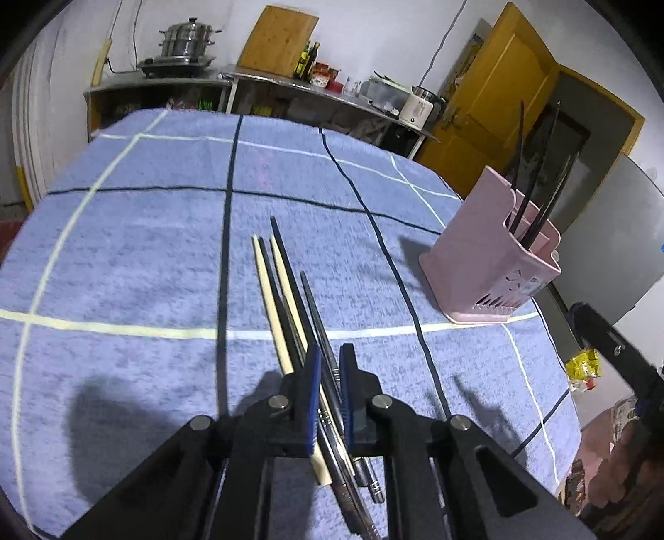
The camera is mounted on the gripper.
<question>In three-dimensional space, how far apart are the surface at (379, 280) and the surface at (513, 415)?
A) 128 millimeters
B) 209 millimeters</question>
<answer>B) 209 millimeters</answer>
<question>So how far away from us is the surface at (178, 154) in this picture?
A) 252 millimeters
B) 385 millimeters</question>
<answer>A) 252 millimeters</answer>
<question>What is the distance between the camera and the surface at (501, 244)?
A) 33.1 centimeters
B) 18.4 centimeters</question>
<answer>B) 18.4 centimeters</answer>
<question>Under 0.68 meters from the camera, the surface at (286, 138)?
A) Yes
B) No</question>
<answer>A) Yes</answer>
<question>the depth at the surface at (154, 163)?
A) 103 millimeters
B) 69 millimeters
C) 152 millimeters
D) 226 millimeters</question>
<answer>D) 226 millimeters</answer>
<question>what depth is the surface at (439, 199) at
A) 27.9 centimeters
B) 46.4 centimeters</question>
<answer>B) 46.4 centimeters</answer>
